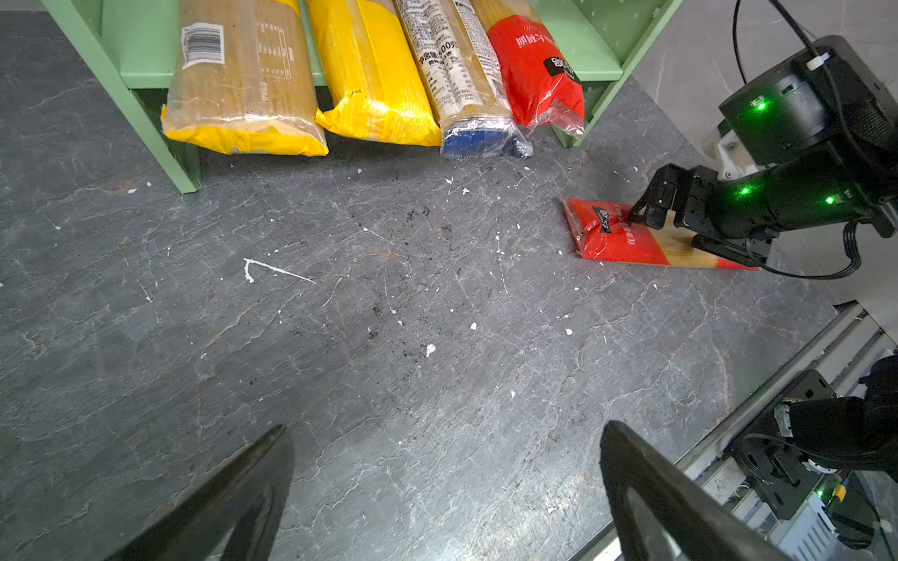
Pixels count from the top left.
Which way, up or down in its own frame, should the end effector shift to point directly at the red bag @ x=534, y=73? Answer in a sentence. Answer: For pointing at the red bag @ x=534, y=73, the required vertical shift in gripper coordinates is up.
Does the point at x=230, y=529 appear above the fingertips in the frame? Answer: No.
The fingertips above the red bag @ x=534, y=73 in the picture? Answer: No.
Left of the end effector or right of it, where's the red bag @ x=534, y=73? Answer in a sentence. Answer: The side of the gripper that the red bag @ x=534, y=73 is on is the right.
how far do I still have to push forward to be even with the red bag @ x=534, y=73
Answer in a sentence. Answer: Moving straight along its axis, the tool tip reaches the level of the red bag @ x=534, y=73 after 0.248 metres.
